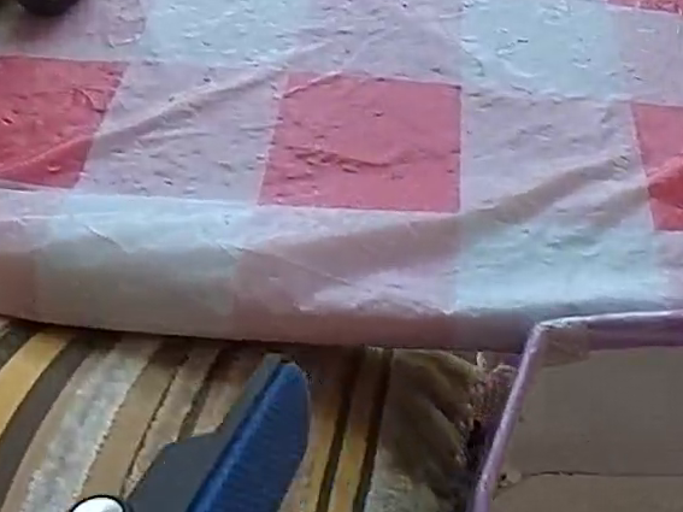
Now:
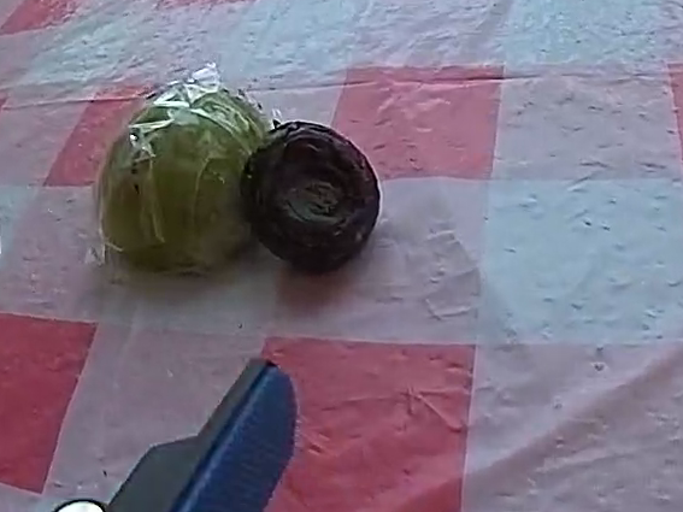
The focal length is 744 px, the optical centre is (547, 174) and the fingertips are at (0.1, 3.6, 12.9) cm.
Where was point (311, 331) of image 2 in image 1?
[26, 52]
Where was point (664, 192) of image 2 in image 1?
out of view
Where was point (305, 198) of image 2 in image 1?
out of view
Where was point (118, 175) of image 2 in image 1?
out of view
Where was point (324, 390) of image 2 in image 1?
[23, 85]
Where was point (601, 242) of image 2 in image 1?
[238, 7]
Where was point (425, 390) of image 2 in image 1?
[88, 87]
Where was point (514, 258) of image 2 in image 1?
[173, 12]
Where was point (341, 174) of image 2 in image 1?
out of view
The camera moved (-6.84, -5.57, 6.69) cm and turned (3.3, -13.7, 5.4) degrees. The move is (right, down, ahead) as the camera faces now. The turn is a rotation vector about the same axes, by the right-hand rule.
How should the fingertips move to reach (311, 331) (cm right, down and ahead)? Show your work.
In image 1: (26, 52)
Lens distortion: too large to triangulate
Estimated depth ≈ 18.5 cm
Right of the camera ≈ -6.2 cm
Down from the camera ≈ 4.1 cm
From the fingertips = (right, down, depth) - fingertips = (-6.2, 4.1, 18.5) - (0.1, 3.6, 12.9) = (-6.3, 0.5, 5.6) cm
Between the fingers? no
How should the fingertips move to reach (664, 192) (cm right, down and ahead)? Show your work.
In image 1: out of view, so can't triangulate
Estimated depth ≈ 21.4 cm
Right of the camera = (x - centre x) · depth / focal length = (664 - 547) · 21.4 / 744 = 3.4 cm
Down from the camera = (y - centre y) · depth / focal length = (192 - 174) · 21.4 / 744 = 0.5 cm
From the fingertips = (right, down, depth) - fingertips = (3.4, 0.5, 21.4) - (0.1, 3.6, 12.9) = (3.3, -3.1, 8.5) cm
Between the fingers? no
